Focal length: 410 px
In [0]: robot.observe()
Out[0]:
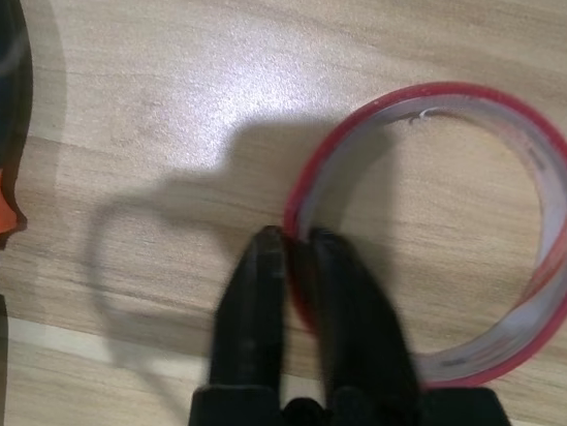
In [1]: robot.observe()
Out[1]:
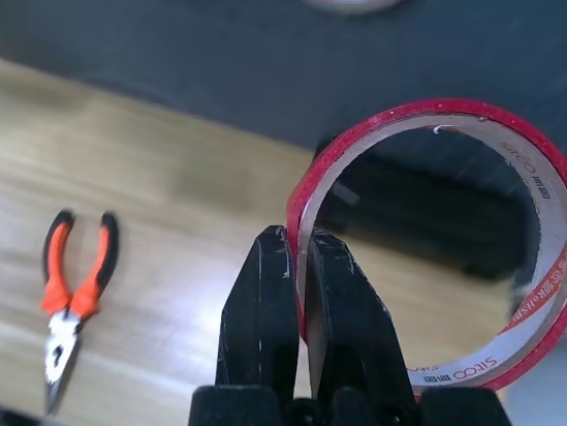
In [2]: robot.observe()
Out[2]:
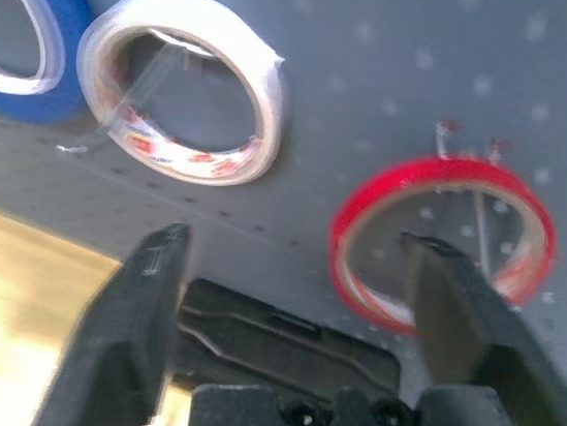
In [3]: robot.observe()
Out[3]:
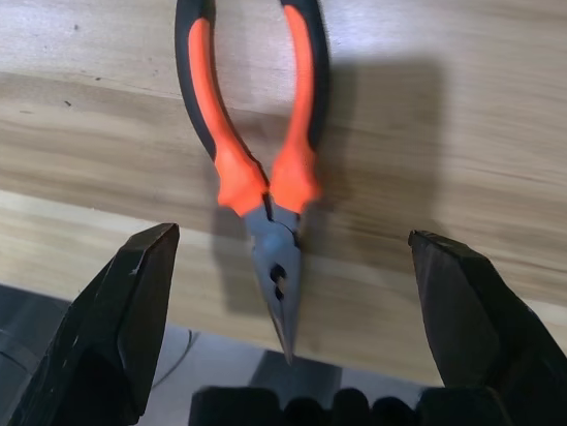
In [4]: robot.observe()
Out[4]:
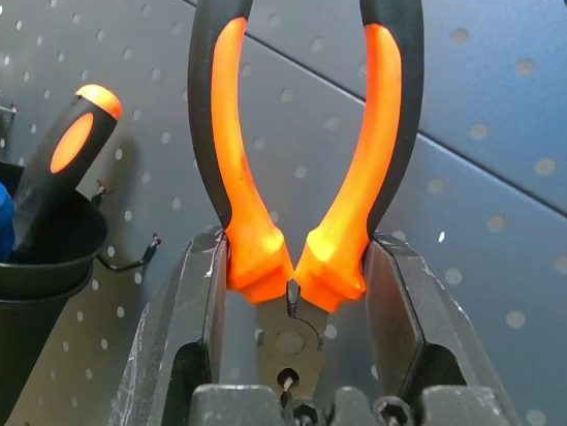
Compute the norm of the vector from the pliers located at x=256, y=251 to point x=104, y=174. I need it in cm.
15.9 cm.
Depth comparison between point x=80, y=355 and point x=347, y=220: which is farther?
Point x=80, y=355.
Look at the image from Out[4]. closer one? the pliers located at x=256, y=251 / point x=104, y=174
The pliers located at x=256, y=251.
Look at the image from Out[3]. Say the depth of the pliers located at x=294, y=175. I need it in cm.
16.0 cm.
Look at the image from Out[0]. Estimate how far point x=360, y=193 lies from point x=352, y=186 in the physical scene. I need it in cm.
0.3 cm.
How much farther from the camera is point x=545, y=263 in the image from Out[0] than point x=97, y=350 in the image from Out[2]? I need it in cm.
5.2 cm.
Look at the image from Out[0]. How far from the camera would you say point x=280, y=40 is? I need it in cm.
11.9 cm.
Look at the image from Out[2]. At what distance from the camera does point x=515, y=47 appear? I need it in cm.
15.2 cm.
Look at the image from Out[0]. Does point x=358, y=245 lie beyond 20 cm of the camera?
Nope.
